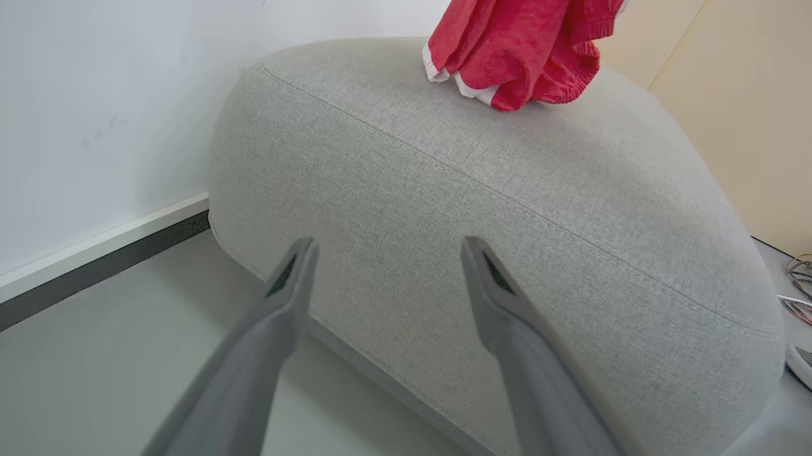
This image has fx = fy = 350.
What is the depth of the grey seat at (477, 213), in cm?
29.0
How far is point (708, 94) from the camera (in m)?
1.077
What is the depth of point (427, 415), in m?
0.374
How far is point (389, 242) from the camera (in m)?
0.295
